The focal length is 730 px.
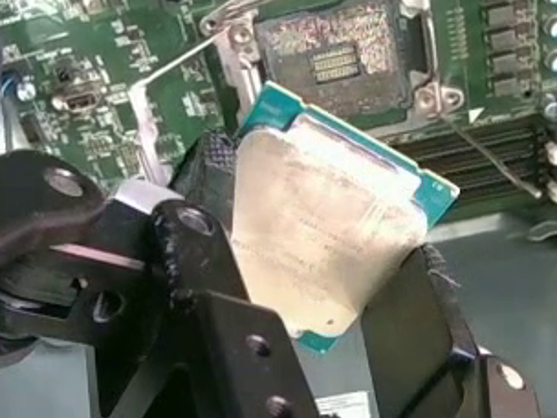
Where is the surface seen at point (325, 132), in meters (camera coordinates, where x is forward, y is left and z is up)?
(0.141, -0.009, 0.014)

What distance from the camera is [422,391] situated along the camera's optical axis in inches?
4.98

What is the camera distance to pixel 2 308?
0.097 meters

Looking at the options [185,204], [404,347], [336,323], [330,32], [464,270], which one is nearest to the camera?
[185,204]

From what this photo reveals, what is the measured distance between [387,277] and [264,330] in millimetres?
69

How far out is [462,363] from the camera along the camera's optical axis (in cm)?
12.3

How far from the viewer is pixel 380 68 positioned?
314mm

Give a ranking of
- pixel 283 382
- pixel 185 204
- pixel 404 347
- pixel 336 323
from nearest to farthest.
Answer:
pixel 283 382
pixel 185 204
pixel 404 347
pixel 336 323

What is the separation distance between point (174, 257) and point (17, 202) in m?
0.022

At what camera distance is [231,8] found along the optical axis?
303 mm

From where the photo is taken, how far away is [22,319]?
98mm

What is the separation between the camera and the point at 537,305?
0.986ft

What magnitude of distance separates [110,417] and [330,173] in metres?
0.065

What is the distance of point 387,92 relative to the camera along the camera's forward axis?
1.048 feet

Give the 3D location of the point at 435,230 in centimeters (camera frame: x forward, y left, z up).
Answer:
(35.5, -7.6, -1.1)

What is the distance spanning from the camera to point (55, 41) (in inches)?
12.31

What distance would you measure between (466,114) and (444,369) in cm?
22.2

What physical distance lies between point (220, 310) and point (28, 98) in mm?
264

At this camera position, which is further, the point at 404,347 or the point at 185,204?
the point at 404,347

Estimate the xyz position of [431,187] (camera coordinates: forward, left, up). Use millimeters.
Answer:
(146, -30, 4)

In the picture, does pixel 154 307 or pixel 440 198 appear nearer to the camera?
pixel 154 307

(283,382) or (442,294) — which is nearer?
(283,382)
